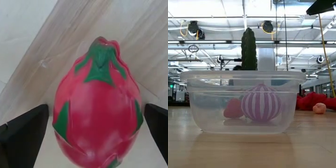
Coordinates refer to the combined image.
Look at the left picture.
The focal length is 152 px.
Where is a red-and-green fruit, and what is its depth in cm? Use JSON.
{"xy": [96, 102], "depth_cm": 6.1}
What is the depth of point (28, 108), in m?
0.111
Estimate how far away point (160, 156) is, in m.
0.122
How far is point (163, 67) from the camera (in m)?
0.103
